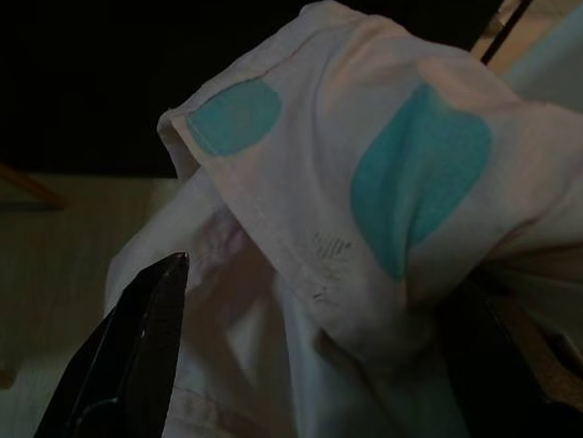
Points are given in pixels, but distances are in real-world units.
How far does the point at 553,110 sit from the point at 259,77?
7.6cm

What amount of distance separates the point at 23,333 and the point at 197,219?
77.0 centimetres

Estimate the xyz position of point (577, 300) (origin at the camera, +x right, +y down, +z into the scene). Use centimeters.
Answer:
(5.6, 1.6, 8.8)

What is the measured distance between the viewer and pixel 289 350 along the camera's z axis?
4.41 inches

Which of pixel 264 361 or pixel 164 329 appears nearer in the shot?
pixel 164 329

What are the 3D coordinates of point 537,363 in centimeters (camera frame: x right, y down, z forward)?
(3.9, 2.3, 7.2)

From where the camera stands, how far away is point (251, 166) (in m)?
0.118

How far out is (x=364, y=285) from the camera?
0.306ft

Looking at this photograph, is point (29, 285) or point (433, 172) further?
point (29, 285)

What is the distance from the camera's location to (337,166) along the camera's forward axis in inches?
4.02

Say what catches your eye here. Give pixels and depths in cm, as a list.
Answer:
- teal-spotted cloth (357, 215): 9.6 cm

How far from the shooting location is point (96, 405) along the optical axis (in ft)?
0.219

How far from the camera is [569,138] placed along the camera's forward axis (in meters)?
0.083

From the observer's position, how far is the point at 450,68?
0.098 metres

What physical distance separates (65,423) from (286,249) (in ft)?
0.189

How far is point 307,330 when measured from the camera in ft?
0.344

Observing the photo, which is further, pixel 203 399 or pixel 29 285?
pixel 29 285

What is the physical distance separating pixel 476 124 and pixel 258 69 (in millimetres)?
71
